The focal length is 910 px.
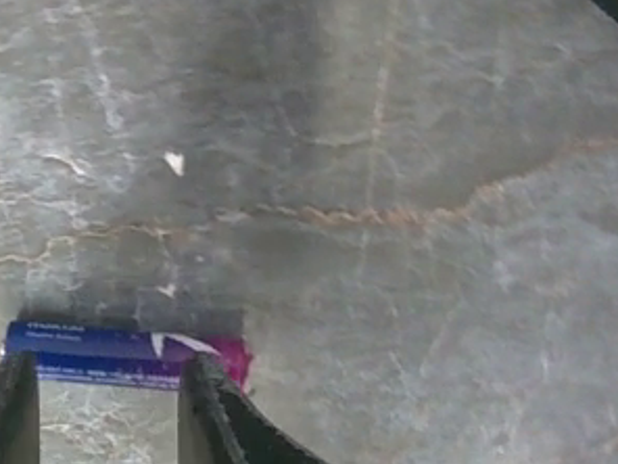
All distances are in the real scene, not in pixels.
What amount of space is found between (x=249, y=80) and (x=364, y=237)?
3.4 cm

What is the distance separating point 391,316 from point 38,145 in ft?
0.228

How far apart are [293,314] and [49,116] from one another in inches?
2.21

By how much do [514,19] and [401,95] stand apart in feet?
0.065

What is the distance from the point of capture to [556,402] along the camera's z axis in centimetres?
17.9

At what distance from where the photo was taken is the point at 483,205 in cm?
16.1

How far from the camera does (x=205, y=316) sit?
16.4 centimetres

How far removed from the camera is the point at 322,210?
15.8 centimetres

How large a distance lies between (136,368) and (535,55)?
0.275 ft

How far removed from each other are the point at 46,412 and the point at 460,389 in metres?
0.078

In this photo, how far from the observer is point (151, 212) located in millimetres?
155

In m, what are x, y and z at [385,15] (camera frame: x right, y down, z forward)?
(0.011, -0.033, 0.146)

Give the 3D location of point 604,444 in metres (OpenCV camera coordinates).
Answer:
(0.054, 0.040, 0.183)

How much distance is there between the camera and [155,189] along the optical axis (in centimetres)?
15.3

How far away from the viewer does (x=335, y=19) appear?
0.145 metres

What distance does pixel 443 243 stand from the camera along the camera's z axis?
163 mm

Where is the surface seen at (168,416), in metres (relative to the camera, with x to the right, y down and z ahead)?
(-0.027, 0.036, 0.172)

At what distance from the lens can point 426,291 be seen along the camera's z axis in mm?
166
